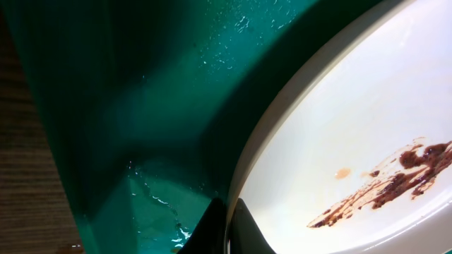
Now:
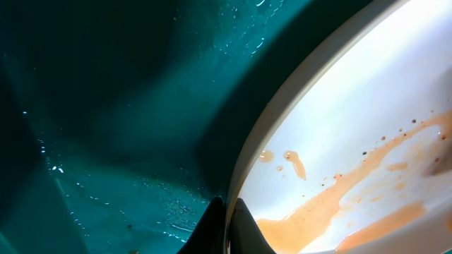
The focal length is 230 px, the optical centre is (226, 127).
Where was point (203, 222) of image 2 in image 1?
on the gripper
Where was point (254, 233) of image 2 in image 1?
on the gripper
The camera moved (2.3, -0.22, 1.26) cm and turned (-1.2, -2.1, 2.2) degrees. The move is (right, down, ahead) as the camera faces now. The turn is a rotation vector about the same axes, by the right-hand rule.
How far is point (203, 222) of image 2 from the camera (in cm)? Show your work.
Match in image 1: it moves with the camera, so can't triangulate
Estimated depth ≈ 7.0 cm
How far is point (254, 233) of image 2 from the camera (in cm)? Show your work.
Match in image 1: it moves with the camera, so can't triangulate
Estimated depth ≈ 6.4 cm
